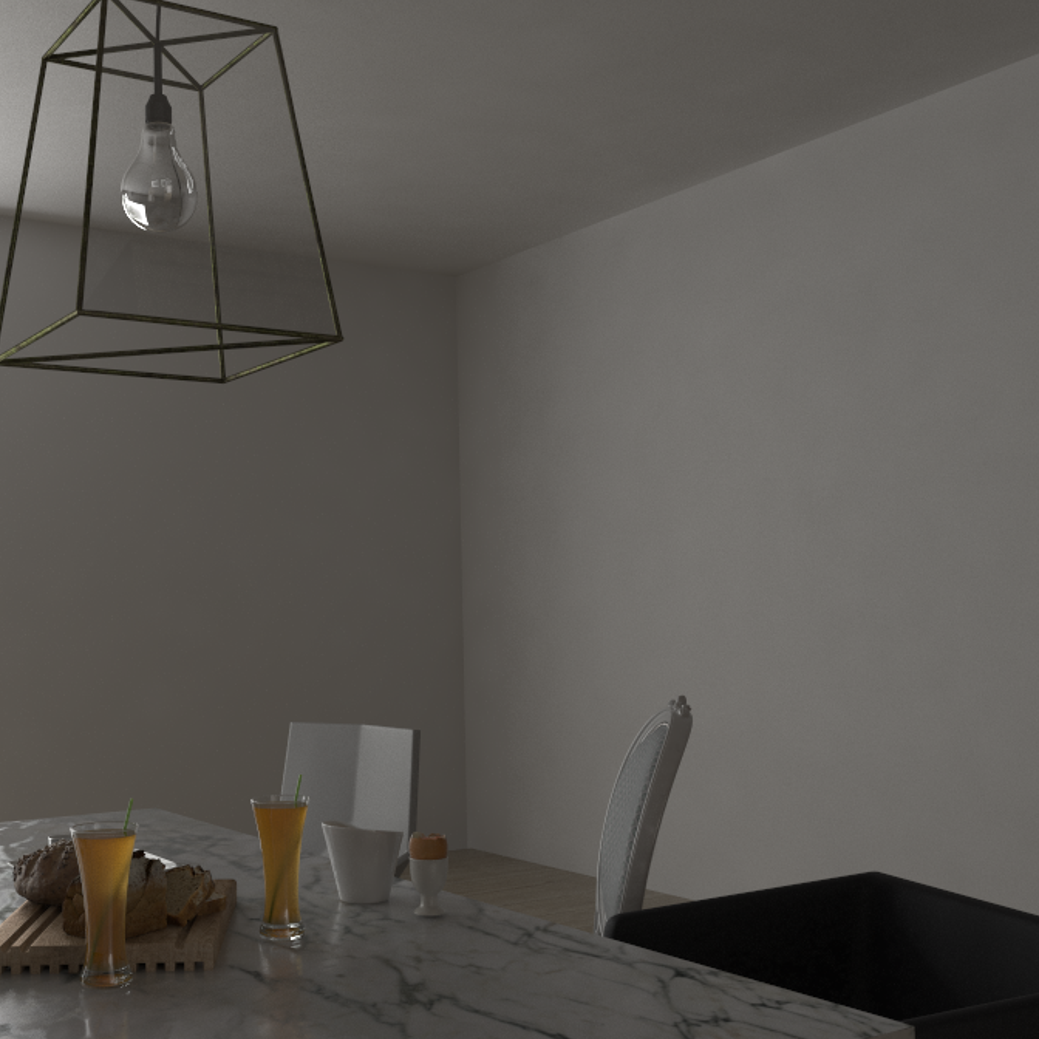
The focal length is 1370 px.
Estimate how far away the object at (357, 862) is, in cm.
187.4
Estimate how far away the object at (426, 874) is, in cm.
174.1
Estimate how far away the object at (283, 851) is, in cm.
163.5
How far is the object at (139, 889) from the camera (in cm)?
155.1
